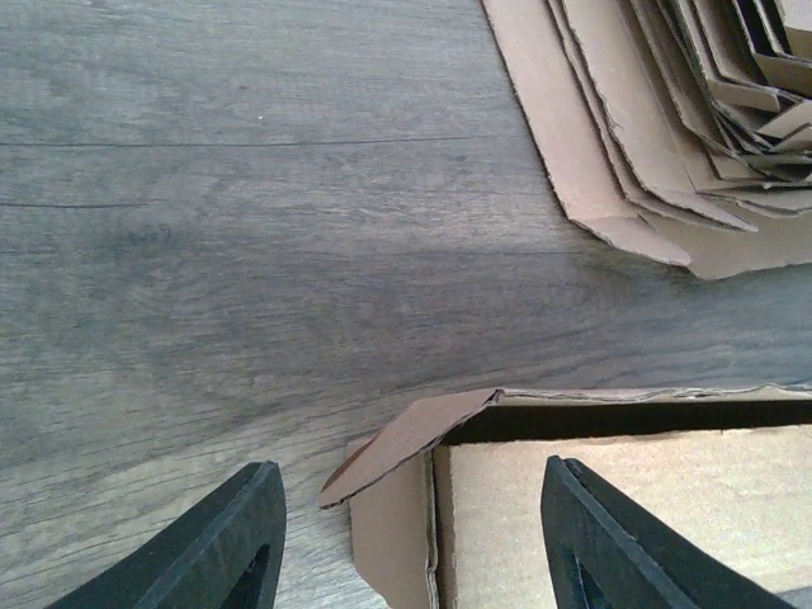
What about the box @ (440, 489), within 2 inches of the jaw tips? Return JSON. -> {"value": true}
